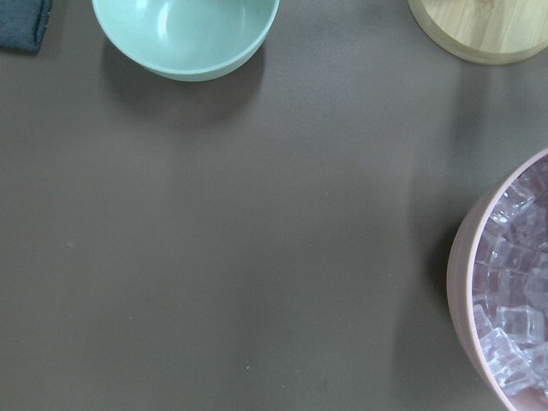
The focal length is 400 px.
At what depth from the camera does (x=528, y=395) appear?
0.276m

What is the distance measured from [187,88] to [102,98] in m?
0.071

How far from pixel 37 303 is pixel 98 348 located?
0.201ft

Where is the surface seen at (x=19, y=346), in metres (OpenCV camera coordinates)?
(-0.201, 0.112, 0.310)

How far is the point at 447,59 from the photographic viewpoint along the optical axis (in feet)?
1.120

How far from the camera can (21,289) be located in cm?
31.4

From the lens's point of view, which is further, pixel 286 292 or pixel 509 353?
pixel 286 292

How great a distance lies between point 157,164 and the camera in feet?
1.070

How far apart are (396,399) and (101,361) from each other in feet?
0.772

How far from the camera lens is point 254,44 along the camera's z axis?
27.8cm

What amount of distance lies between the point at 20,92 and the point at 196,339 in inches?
9.87

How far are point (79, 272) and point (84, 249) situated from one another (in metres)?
0.019

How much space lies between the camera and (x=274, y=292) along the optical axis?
1.048ft

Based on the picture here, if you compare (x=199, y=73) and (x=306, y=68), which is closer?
(x=199, y=73)

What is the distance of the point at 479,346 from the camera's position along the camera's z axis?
8.78 inches

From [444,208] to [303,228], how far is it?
0.119 m

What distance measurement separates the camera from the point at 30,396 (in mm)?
307

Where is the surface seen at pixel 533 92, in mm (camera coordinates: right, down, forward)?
(224, -97, 341)

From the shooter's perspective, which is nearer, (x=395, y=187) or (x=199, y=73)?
(x=199, y=73)

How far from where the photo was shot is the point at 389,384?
31.5cm

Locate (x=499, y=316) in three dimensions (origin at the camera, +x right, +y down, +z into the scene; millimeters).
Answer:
(156, 78, 274)
